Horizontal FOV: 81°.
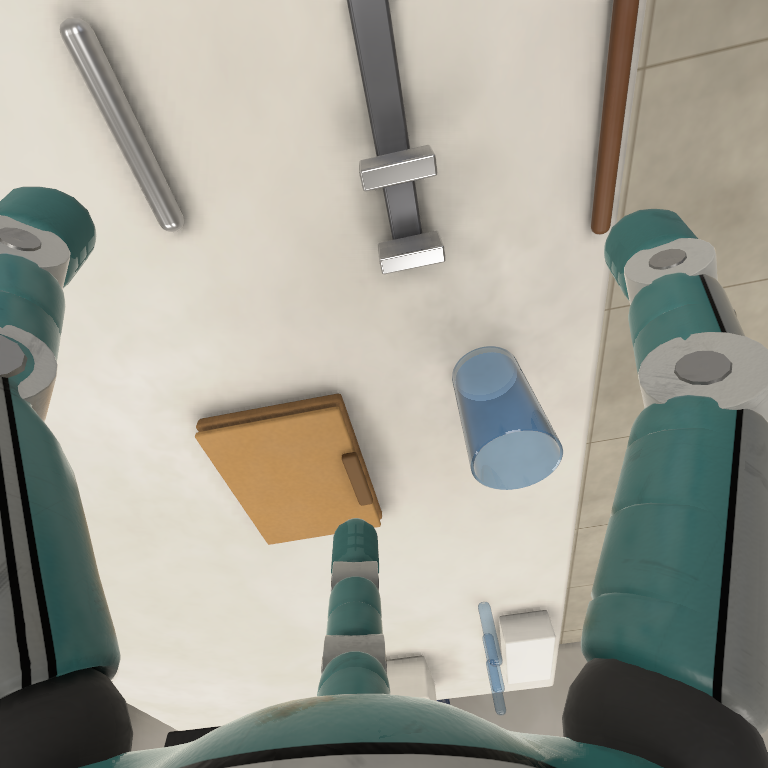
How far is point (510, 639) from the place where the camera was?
80.0 centimetres

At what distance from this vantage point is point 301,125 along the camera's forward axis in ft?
1.027

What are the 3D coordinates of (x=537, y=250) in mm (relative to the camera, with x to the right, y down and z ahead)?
(131, -114, 380)

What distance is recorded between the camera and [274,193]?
34.1 centimetres

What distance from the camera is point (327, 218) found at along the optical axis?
35.5 cm

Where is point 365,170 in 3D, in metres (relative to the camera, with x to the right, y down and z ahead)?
(-0.012, -0.137, 0.286)

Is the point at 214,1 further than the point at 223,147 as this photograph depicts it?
No

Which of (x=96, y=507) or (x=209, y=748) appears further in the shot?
(x=96, y=507)

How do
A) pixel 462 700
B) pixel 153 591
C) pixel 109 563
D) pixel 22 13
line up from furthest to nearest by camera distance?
1. pixel 462 700
2. pixel 153 591
3. pixel 109 563
4. pixel 22 13

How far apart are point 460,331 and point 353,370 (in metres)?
0.113

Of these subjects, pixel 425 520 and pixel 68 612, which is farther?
pixel 425 520

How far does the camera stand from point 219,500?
0.576 metres

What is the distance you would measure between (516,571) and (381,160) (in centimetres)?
66.8

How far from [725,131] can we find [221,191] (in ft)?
4.071

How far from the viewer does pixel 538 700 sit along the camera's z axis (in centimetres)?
276.5

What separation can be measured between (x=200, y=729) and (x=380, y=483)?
1.227 meters

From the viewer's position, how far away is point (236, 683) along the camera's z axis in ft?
3.252

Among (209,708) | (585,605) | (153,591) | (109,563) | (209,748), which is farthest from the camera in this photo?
(585,605)

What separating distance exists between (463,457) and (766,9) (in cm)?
114.1

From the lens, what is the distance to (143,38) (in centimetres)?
27.9

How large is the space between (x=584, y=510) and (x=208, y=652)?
65.86 inches

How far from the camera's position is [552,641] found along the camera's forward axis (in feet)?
2.616

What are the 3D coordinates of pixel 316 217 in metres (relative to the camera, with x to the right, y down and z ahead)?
(-0.054, -0.132, 0.354)
